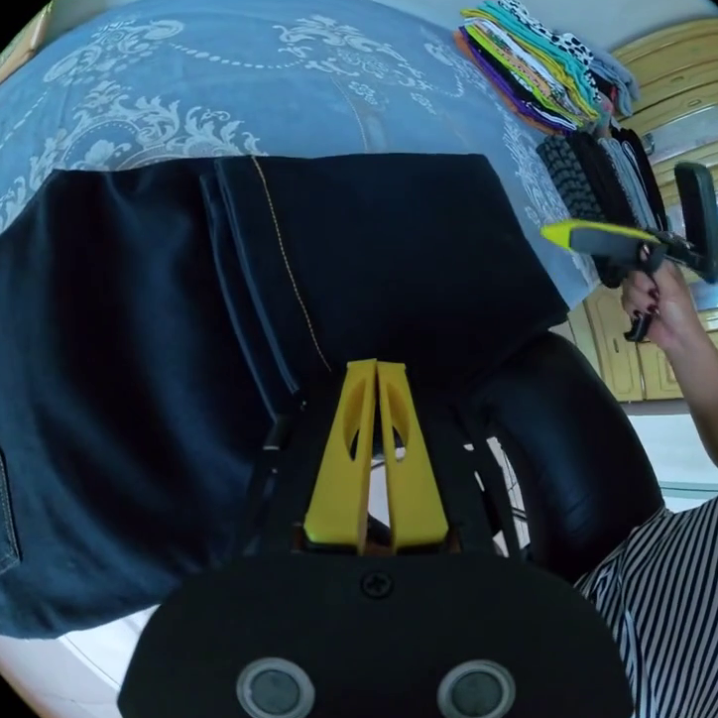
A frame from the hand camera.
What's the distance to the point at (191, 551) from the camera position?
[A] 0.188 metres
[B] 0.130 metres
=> [A]
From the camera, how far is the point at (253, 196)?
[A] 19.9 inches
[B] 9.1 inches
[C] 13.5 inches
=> [B]
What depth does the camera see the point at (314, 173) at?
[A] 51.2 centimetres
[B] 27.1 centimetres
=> [B]
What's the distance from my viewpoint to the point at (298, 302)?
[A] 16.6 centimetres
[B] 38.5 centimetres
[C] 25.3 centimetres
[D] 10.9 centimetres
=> [C]
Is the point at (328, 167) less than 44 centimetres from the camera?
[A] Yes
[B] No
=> [A]
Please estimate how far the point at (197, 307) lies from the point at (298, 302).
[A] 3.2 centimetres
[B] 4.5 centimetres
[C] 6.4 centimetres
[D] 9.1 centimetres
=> [D]
